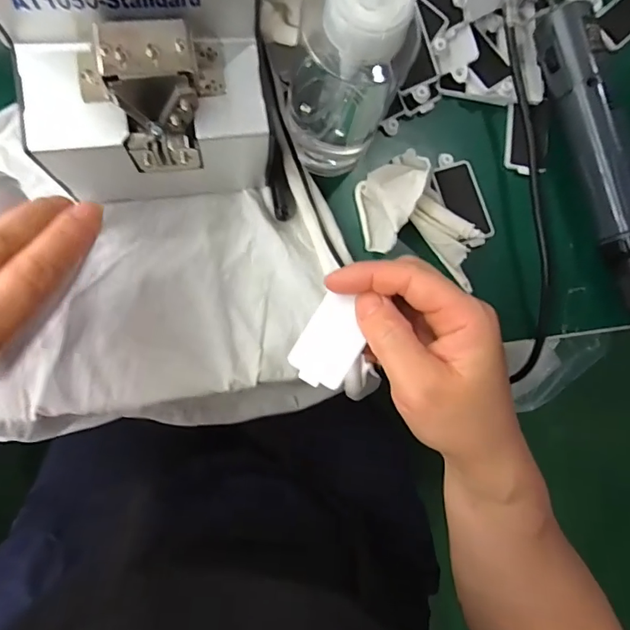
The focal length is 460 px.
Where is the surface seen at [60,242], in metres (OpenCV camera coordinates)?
(-0.114, -0.032, 0.211)

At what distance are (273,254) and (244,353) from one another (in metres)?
0.073

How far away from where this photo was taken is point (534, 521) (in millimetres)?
257

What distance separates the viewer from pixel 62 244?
0.212m

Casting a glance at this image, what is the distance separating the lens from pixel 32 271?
204 millimetres

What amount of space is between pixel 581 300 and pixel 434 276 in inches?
7.35

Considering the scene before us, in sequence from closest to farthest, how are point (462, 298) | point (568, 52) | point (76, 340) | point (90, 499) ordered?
point (462, 298) → point (76, 340) → point (568, 52) → point (90, 499)

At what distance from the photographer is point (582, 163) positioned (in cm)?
34.4

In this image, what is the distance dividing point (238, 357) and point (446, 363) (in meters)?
0.148

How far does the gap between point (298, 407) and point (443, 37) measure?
0.323 metres

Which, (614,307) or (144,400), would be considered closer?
(144,400)

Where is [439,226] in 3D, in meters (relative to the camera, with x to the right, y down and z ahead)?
(0.088, -0.063, 0.330)

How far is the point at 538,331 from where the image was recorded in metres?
0.342

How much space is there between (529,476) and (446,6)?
0.316 metres

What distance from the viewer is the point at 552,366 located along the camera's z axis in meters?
0.845

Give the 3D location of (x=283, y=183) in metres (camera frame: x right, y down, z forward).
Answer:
(-0.022, -0.092, 0.327)

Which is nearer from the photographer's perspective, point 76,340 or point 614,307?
point 76,340

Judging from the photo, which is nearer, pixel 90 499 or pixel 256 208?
pixel 256 208

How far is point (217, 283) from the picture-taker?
1.055 ft

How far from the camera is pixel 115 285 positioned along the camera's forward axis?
31.3 centimetres

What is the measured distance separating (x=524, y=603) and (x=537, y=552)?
42mm

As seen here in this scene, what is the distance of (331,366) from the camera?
25.4 centimetres

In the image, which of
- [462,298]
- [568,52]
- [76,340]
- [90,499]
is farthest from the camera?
[90,499]
